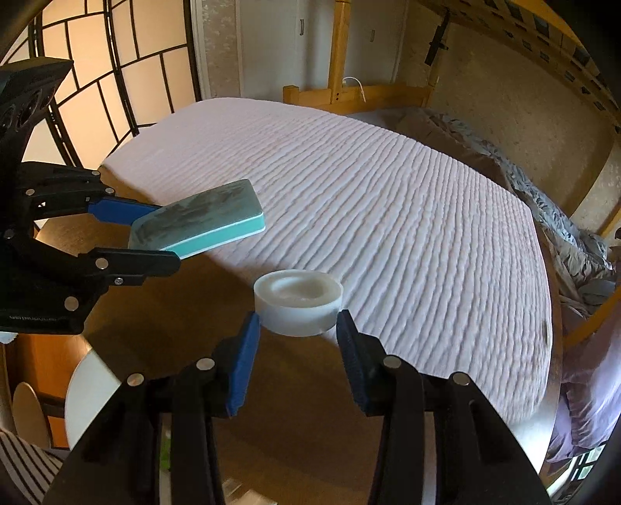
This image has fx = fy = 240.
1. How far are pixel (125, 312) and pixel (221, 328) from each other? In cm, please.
Approx. 7.9 centimetres
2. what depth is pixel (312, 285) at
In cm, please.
Approx. 12.7 centimetres
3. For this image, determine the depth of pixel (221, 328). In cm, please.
Approx. 13.4 centimetres
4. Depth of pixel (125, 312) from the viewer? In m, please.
Approx. 0.137 metres
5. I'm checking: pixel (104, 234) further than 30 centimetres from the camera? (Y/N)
N
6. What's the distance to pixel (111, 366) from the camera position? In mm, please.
Approx. 114 millimetres
